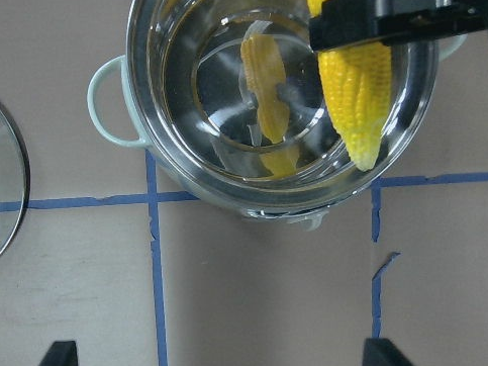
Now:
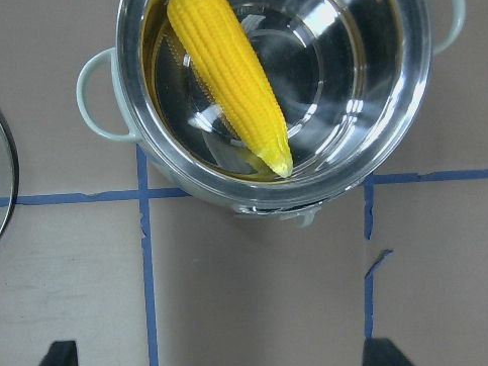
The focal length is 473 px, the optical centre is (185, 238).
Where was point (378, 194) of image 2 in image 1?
[385, 197]
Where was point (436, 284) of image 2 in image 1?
[444, 286]
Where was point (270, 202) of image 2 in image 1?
[277, 206]
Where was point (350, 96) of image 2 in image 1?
hidden
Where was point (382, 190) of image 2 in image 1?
[389, 193]
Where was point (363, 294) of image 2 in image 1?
[370, 297]
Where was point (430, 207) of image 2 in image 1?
[438, 210]
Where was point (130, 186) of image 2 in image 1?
[140, 190]
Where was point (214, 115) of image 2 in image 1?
[222, 120]
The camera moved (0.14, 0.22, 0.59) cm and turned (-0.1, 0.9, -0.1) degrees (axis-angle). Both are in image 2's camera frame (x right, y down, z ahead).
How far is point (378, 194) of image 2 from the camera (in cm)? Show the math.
In image 1: (385, 197)
Lens distortion: small
With the camera's turn undone = (385, 197) rotated by (0.1, -0.9, 0.1) degrees = (376, 197)
Disparity in y = 197 - 194 = 3 px, too small to triangulate
Depth by eye ≈ 50.8 cm
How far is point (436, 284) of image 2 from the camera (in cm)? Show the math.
In image 1: (444, 286)
Lens distortion: small
With the camera's turn undone = (444, 286) rotated by (0.1, -0.9, 0.1) degrees = (434, 285)
Disparity in x = 434 - 436 = -2 px, too small to triangulate
Depth by eye ≈ 52.4 cm
